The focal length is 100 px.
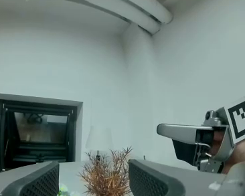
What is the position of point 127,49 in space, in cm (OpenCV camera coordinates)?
(9.5, -69.5, 142.6)

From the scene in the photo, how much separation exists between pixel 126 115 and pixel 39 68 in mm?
1090

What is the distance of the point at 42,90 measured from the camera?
728 millimetres

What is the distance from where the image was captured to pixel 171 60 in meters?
1.13

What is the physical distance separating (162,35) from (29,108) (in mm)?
1831

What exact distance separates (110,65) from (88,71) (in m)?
0.32

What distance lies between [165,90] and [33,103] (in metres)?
1.48

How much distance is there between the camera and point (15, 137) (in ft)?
2.40

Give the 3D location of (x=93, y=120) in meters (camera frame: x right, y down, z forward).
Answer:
(-0.287, 0.224, 0.971)

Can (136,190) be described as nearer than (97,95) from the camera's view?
Yes

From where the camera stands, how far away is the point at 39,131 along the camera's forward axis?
938 millimetres

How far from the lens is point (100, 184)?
9.43 inches

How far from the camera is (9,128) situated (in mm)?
663

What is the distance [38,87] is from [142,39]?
51.30 inches

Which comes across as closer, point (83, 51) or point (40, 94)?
point (40, 94)

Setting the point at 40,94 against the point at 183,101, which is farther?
the point at 183,101

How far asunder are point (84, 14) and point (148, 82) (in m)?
1.22

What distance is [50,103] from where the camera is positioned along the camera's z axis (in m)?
0.90

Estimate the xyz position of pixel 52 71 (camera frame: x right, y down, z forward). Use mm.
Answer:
(-669, -288, 825)

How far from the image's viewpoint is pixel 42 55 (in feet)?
2.60

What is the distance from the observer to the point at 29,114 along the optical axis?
87.1cm
